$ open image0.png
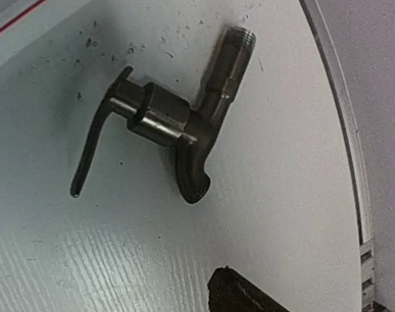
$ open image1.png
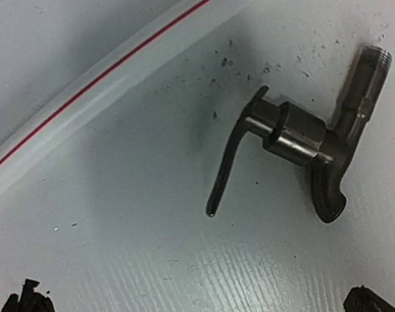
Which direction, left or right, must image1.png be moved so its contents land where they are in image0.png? Left
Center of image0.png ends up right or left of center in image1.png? Right
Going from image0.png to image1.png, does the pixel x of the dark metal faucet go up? Yes
